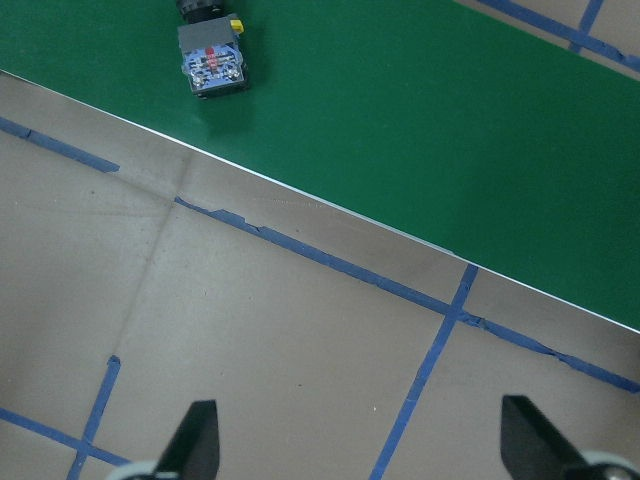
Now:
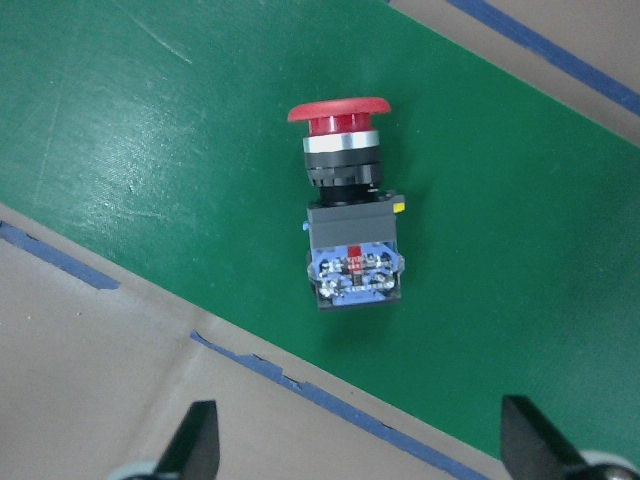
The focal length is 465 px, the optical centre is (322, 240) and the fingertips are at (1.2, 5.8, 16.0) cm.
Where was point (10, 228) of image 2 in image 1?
[37, 134]
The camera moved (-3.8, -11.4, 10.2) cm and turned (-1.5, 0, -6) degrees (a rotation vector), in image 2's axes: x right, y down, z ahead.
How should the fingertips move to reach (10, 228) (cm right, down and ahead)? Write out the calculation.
Match in image 1: (37, 134)
Lens distortion: small
With the camera's turn undone = (37, 134) rotated by (1.5, 0, 6) degrees = (48, 92)
Disparity in y = 92 - 228 = -136 px
Pixels from centre = 92 - 240 = -148 px
Depth = (focal length × move down - pixels from centre × move ahead) / disparity = (465 × (-11.4) - (-148) × 10.2) / (-136) = (-5301 - (-1509.6)) / (-136) = -3791.4 / (-136) = 27.9 cm
Right of the camera = (x - centre x) × depth / focal length = (10 - 322) × 27.9 / 465 = -18.7 cm
Down from the camera = (y - centre y) × depth / focal length = (228 - 240) × 27.9 / 465 = -0.7 cm
From the fingertips = (right, down, depth) - fingertips = (-18.7, -0.7, 27.9) - (1.2, 5.8, 16.0) = (-19.9, -6.5, 11.9) cm
Between the fingers? no
